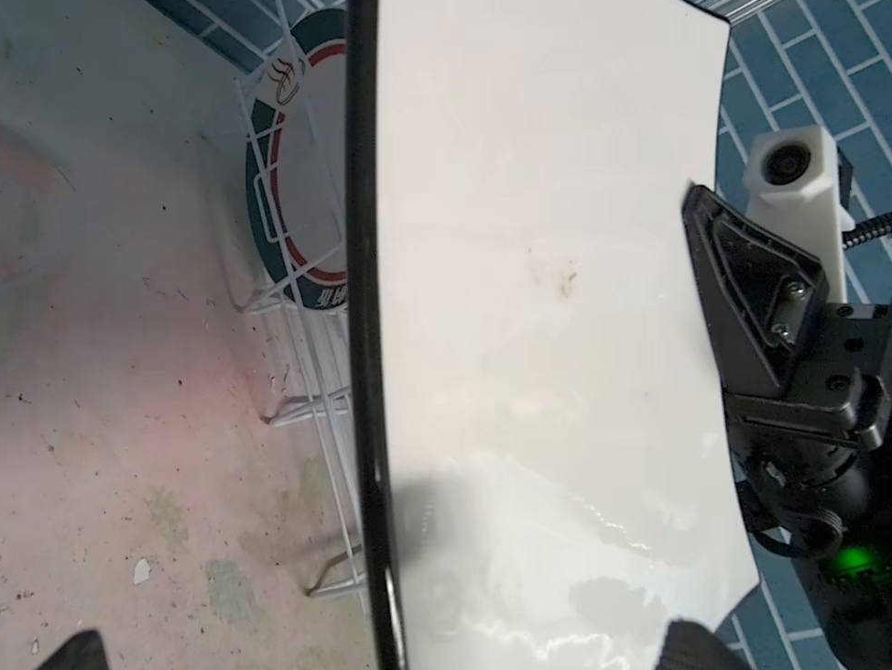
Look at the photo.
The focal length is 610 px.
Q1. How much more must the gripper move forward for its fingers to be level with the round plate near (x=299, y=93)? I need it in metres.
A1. about 0.407 metres

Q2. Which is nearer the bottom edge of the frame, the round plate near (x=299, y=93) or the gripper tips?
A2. the gripper tips

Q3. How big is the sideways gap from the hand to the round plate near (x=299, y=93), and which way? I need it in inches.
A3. left: 2.6 inches

